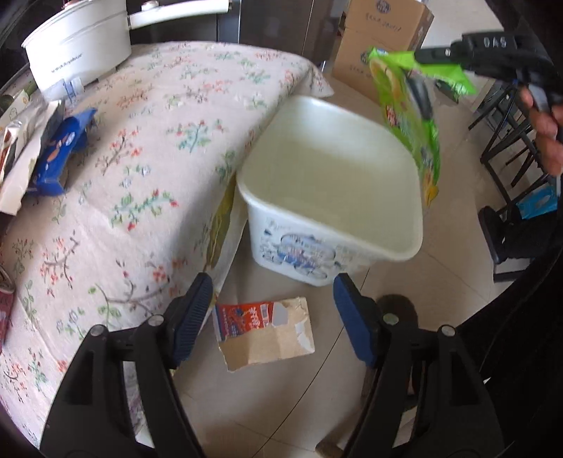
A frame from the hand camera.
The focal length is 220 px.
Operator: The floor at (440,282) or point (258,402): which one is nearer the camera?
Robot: Point (258,402)
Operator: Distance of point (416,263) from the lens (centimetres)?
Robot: 48.7 cm
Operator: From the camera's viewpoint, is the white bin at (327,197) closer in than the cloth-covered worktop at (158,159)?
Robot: No
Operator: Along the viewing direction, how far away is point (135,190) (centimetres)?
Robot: 13.5 cm
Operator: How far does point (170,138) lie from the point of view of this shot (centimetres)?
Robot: 16.2 cm
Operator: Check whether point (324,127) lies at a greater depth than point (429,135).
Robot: Yes
